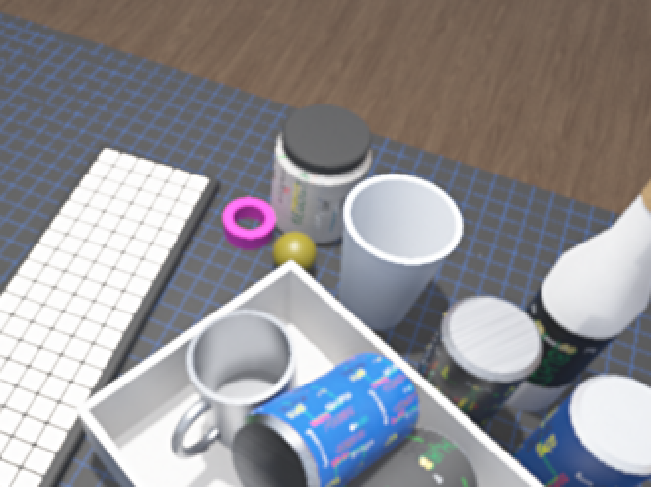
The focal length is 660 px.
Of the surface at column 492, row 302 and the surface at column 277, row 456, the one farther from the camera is the surface at column 492, row 302.
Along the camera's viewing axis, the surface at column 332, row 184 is 574mm out.
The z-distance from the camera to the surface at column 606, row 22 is 2453mm.
